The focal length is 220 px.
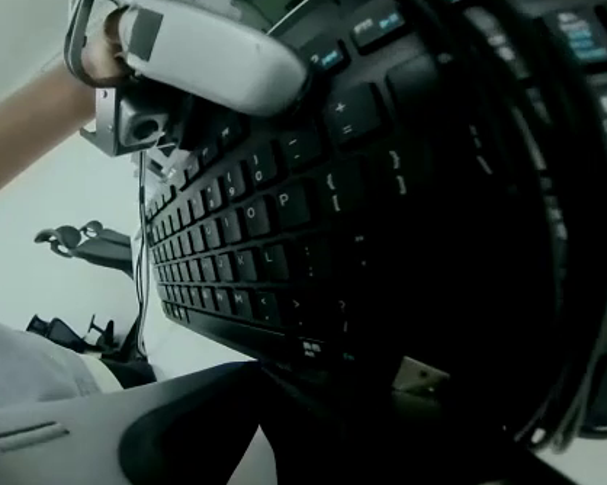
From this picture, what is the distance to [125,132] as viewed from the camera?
98mm

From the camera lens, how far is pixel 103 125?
0.095 m

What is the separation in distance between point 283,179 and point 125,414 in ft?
0.342

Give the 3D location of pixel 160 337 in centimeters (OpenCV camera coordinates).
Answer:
(-16.6, 11.4, 21.1)

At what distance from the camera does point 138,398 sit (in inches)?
1.99

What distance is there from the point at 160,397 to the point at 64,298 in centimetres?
264.4

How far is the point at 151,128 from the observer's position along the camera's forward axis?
0.107 metres

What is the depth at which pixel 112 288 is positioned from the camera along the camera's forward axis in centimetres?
176.5

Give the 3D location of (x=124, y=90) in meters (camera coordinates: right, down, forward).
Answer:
(-0.097, -0.090, 0.085)

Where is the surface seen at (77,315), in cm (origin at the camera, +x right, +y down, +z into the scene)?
(-222.8, 74.0, 142.3)

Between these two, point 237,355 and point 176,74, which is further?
point 237,355

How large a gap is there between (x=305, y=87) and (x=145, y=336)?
33.4cm

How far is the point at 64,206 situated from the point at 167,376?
2.347m

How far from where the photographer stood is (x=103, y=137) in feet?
0.329

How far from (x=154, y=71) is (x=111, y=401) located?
0.391 ft

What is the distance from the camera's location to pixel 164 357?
0.183 m

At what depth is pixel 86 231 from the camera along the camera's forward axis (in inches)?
45.50

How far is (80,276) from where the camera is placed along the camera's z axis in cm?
150.0

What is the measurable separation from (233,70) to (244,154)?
48mm
